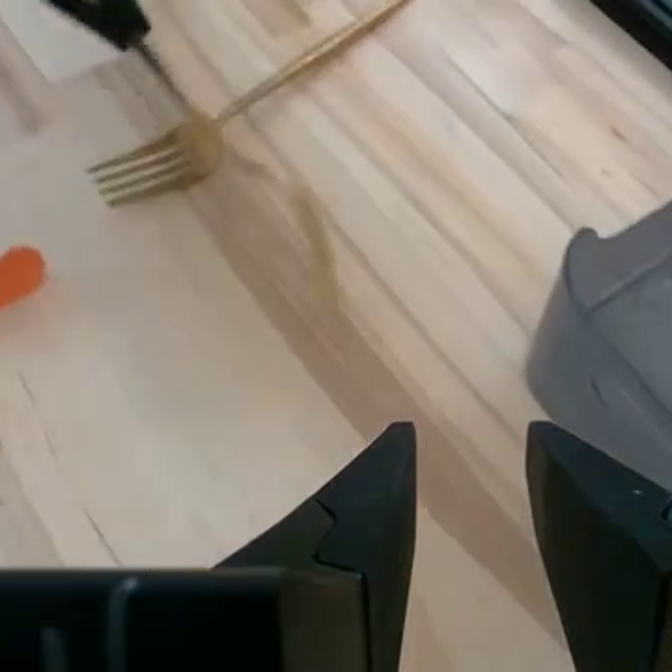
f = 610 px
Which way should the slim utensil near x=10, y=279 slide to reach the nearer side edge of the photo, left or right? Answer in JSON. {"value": "left"}
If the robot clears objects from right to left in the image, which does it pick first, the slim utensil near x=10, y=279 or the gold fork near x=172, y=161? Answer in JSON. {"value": "the gold fork"}
